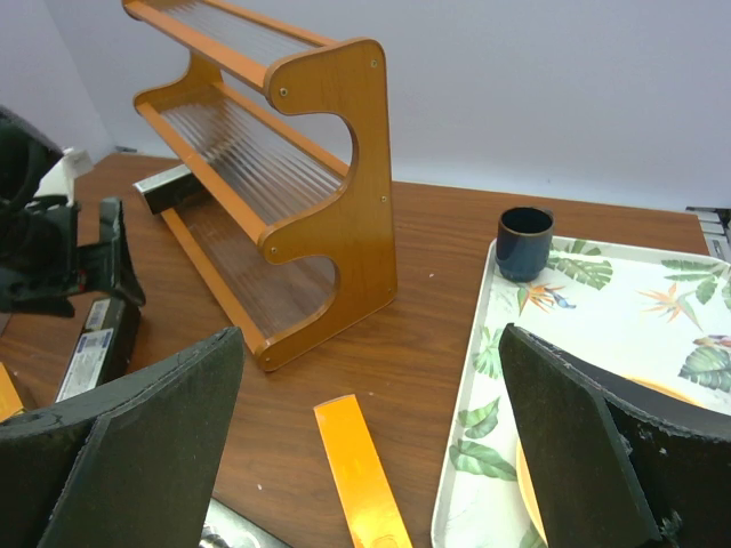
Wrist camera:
Ranking the spot at (297, 291) and the spot at (610, 195) by distance from the camera, which comes out farther?
Options: the spot at (297, 291) | the spot at (610, 195)
-> the spot at (610, 195)
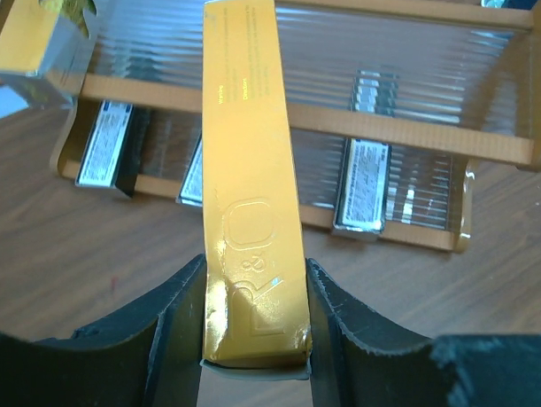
Ranking the spot at (204, 43) and the spot at (336, 271) by distance from the camera, which comes out farther?
Options: the spot at (204, 43) | the spot at (336, 271)
-> the spot at (336, 271)
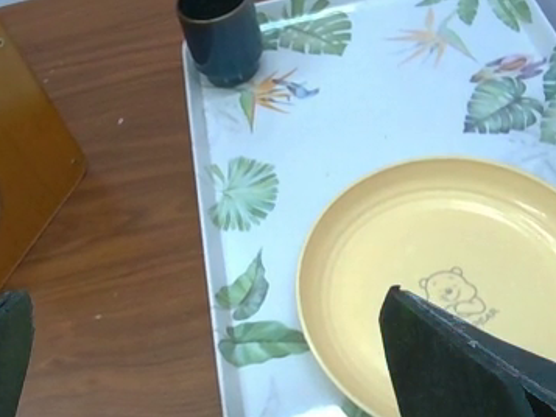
Ranking the spot at (441, 260) and the spot at (173, 150) by distance from the camera, which comes out farther?
Options: the spot at (173, 150) | the spot at (441, 260)
-> the spot at (173, 150)
